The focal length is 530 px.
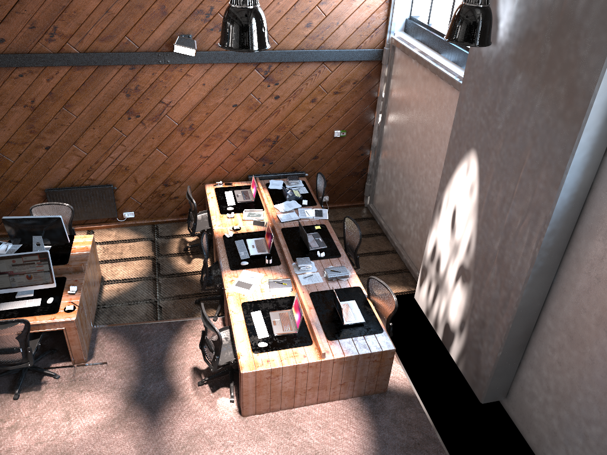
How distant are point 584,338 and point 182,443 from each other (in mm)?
4136

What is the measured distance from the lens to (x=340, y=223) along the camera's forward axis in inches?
368

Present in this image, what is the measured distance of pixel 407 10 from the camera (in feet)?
26.6

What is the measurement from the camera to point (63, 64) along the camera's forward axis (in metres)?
7.30

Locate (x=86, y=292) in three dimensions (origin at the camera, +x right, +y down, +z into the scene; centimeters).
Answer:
(-275, 82, 666)

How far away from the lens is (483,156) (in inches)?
219

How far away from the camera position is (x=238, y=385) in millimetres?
6239

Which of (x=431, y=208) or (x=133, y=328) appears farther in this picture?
(x=431, y=208)

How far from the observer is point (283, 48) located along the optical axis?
797cm

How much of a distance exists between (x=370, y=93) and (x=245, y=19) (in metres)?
4.74

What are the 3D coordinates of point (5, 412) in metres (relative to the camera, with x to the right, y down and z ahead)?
(-3.27, 2.03, 5.78)

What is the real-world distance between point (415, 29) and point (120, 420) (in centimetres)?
664

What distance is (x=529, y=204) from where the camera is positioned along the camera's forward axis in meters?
4.92

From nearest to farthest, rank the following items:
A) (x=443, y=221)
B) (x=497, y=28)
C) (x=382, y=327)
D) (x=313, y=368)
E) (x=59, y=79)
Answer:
(x=497, y=28) → (x=313, y=368) → (x=382, y=327) → (x=443, y=221) → (x=59, y=79)

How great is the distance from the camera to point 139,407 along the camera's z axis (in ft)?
19.4

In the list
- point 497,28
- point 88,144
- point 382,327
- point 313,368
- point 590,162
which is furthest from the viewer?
point 88,144

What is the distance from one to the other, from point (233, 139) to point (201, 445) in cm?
481

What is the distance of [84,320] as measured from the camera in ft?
21.1

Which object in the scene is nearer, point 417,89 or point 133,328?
point 133,328

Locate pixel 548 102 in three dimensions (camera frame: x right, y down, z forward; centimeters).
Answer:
(212, -108, 455)

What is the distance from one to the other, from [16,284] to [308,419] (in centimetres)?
374

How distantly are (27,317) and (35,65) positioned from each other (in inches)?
139

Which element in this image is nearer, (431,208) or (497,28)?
(497,28)
